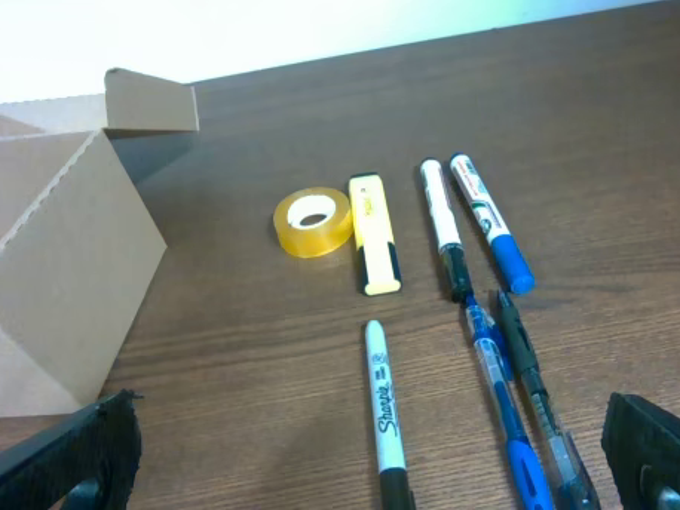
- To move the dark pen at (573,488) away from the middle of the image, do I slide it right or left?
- right
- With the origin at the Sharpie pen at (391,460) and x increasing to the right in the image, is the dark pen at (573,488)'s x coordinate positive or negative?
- positive
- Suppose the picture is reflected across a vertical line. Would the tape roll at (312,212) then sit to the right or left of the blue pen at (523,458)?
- right
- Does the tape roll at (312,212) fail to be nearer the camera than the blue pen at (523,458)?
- yes
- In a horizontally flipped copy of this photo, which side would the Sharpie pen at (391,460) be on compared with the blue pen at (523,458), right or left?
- right
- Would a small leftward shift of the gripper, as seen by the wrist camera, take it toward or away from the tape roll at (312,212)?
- toward
